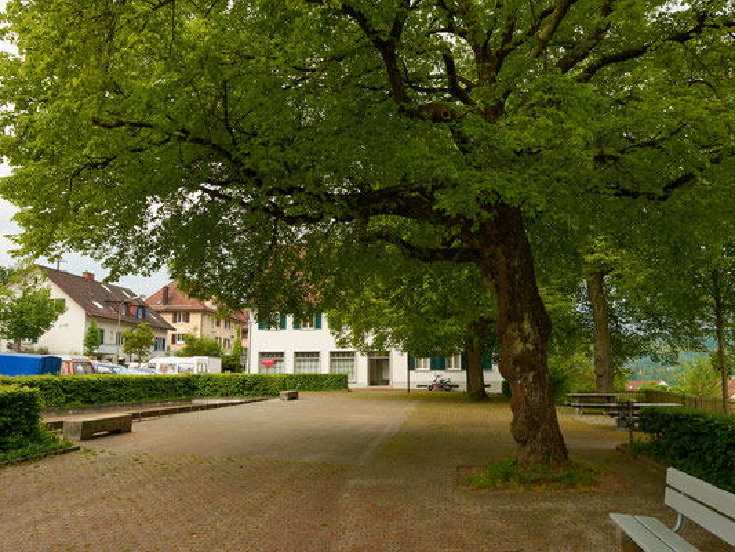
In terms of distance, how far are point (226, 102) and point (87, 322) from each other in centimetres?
5266

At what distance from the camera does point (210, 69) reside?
8.46 metres

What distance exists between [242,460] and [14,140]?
22.9ft

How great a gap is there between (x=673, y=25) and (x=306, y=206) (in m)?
7.55

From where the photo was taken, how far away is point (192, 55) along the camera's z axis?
8.29 meters

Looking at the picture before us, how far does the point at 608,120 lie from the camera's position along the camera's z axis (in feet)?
24.5

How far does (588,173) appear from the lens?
7756 millimetres

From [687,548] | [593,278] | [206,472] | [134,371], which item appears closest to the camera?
[687,548]

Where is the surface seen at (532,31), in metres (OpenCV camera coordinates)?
(3.04, -4.49, 10.46)

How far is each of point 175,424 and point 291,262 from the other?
7217 millimetres

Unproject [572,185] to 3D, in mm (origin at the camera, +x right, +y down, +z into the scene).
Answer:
(2885, -1268, 7979)

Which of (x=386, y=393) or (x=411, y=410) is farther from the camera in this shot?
(x=386, y=393)

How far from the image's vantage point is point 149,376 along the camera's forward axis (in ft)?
85.9

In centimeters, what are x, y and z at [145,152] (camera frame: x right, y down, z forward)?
(-361, -201, 946)

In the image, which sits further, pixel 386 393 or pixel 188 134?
pixel 386 393

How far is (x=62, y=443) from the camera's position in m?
11.9

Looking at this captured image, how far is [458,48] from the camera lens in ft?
47.6

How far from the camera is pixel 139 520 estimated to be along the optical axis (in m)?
6.82

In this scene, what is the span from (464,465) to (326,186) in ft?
18.7

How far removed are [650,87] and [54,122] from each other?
9550 millimetres

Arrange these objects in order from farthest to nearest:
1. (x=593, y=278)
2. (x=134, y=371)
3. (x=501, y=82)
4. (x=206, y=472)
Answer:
(x=134, y=371) > (x=593, y=278) > (x=206, y=472) > (x=501, y=82)

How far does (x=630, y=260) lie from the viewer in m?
21.6
